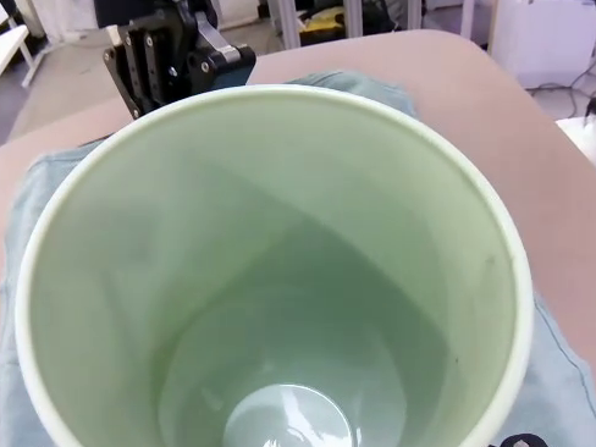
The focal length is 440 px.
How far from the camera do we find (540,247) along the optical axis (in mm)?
268

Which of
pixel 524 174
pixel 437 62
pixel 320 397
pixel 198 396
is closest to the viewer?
pixel 198 396

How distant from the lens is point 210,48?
0.662 ft

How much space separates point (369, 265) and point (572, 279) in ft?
0.65

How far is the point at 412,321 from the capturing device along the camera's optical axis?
0.13m

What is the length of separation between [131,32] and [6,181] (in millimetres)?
272

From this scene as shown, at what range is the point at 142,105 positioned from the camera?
257 millimetres

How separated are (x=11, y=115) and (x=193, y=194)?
9.588 feet

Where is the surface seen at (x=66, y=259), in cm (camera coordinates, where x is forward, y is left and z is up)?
(9.2, 5.3, -0.7)

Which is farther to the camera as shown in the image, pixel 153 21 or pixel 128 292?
pixel 153 21

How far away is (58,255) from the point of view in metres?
0.09

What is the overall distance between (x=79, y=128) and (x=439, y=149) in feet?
1.42

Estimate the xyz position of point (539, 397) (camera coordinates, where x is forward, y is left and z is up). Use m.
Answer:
(0.186, -0.120, -0.085)

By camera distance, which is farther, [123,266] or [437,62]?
[437,62]

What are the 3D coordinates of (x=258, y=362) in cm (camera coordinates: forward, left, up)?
(16.4, 1.6, -5.3)

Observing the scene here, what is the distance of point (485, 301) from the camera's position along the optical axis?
0.09m

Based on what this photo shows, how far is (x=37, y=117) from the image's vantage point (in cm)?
223.8

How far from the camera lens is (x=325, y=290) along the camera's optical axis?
143 millimetres

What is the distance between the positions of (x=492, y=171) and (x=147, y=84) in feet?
0.83

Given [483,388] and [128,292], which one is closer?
[483,388]

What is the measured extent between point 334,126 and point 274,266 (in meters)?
0.05

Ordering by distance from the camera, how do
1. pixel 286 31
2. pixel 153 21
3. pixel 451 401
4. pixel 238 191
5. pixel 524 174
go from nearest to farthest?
1. pixel 451 401
2. pixel 238 191
3. pixel 153 21
4. pixel 524 174
5. pixel 286 31

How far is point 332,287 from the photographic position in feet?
0.46
